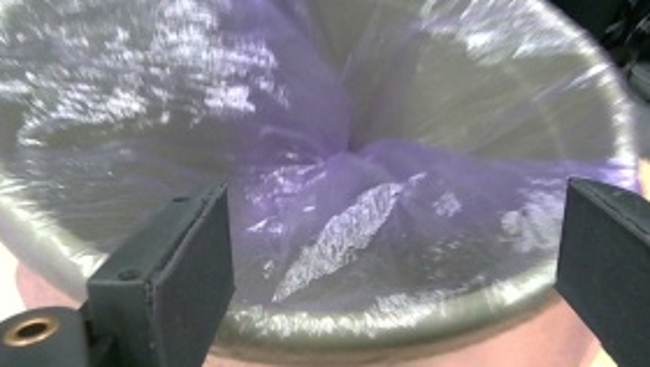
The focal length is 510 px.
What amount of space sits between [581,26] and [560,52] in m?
1.522

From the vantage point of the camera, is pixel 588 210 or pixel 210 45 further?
pixel 210 45

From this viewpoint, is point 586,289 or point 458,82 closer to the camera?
point 586,289

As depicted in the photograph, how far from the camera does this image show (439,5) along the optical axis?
22.8 cm

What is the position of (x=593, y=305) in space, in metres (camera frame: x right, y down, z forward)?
(0.048, 0.022, 0.087)

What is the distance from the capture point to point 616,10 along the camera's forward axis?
1427 mm

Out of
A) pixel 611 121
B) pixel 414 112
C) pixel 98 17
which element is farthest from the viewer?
pixel 414 112

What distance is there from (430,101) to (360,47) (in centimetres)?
4.3

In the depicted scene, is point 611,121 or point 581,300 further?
point 611,121

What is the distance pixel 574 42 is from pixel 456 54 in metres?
0.049

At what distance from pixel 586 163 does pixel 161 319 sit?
0.162 meters

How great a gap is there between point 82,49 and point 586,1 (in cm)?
159.5

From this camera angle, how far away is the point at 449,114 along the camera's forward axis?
0.226 metres

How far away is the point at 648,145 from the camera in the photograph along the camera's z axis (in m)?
1.507

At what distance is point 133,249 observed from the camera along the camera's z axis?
75mm

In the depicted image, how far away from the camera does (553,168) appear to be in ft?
0.610

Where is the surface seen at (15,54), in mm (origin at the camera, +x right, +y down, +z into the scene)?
(-111, -46, 185)

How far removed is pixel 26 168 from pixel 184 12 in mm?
91

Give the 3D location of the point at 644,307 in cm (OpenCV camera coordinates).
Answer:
(4.8, 1.9, 7.4)

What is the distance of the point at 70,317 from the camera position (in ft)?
0.216

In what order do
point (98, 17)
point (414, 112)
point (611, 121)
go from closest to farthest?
point (611, 121) < point (98, 17) < point (414, 112)

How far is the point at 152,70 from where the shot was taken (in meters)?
0.205

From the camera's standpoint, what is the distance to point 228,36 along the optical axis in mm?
219
